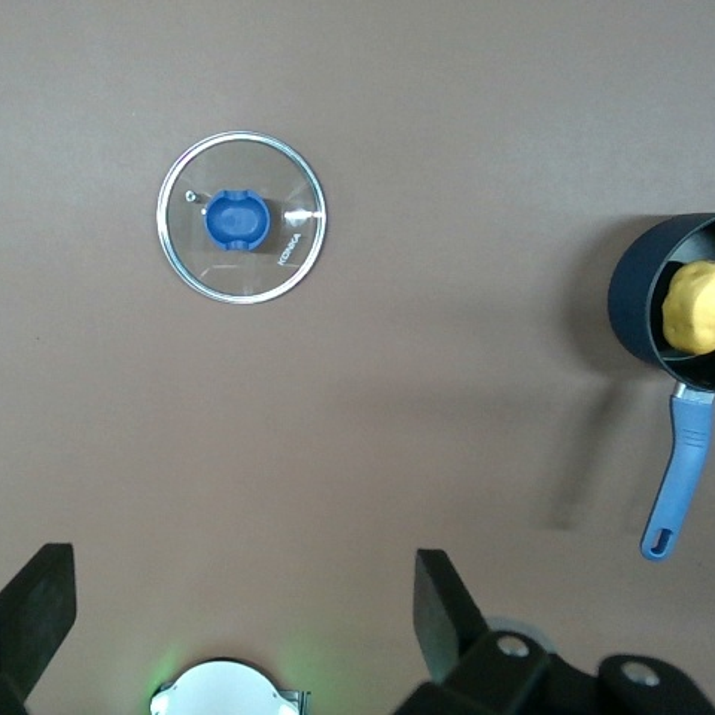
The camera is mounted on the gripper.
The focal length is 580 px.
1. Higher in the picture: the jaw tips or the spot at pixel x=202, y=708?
the jaw tips
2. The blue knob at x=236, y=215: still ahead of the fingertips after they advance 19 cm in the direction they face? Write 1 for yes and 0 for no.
1
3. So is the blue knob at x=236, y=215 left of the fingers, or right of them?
left
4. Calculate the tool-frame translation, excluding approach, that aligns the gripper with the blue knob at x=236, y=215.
left: 3.3 cm / up: 16.8 cm
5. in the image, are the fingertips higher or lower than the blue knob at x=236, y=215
lower
